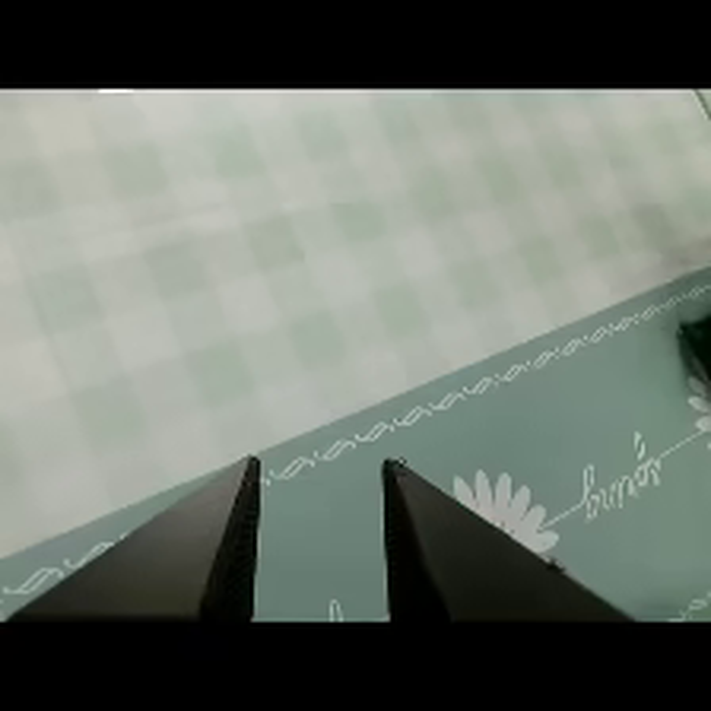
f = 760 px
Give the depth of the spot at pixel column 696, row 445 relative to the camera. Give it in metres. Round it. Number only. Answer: 0.68
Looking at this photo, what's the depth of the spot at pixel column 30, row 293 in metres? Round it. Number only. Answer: 0.47
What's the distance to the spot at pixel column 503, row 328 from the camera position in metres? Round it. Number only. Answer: 0.62
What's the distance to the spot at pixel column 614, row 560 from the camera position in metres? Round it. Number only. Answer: 0.60
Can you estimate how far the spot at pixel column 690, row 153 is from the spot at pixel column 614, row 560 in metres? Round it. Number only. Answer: 0.45
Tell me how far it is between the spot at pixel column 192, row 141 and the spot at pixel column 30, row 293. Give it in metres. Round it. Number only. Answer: 0.16
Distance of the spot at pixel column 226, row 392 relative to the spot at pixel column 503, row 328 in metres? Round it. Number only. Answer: 0.25
